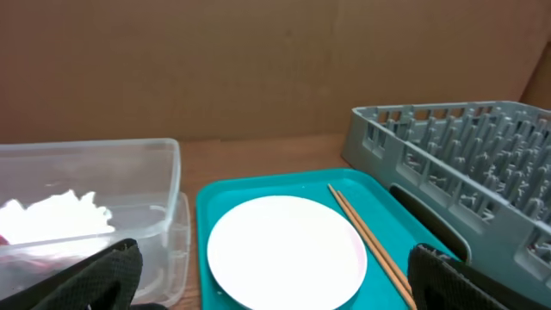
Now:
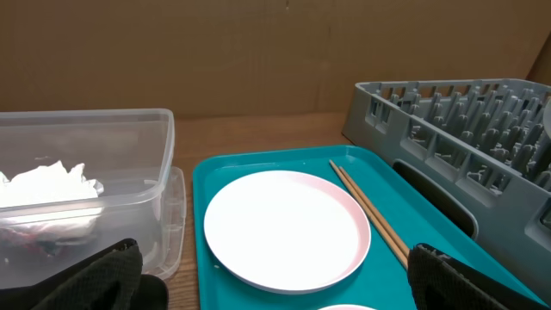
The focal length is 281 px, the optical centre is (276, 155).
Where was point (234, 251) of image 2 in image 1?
[236, 278]
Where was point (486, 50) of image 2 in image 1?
[479, 73]
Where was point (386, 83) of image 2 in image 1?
[382, 108]
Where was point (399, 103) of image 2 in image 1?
[395, 126]
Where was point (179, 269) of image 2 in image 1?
[184, 296]
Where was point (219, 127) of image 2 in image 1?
[221, 151]
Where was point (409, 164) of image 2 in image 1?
[405, 188]
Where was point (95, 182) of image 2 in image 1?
[104, 209]
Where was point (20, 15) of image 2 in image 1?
[37, 49]
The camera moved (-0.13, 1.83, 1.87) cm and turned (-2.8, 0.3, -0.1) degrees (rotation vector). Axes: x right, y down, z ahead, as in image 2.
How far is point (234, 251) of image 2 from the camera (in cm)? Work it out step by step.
Match in image 1: (236, 278)
Lens distortion: small
With the camera's turn undone = (236, 278) rotated by (2.8, -0.3, 0.1) degrees = (235, 262)
Disparity in y = 262 - 251 = 11 px
Pixels from centre = 262 - 155 = 107 px
Depth = (focal length * move down - pixels from centre * move ahead) / disparity = (281 * 1.83 - 107 * 1.87) / 11 = (514.23 - 200.09) / 11 = 314.14 / 11 = 28.6 cm
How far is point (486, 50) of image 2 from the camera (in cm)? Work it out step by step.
Match in image 1: (479, 73)
Lens distortion: small
With the camera's turn undone = (479, 73) rotated by (2.8, -0.3, 0.1) degrees = (480, 59)
Disparity in y = 59 - 50 = 9 px, too small to triangulate
Estimated depth ~ 71.9 cm
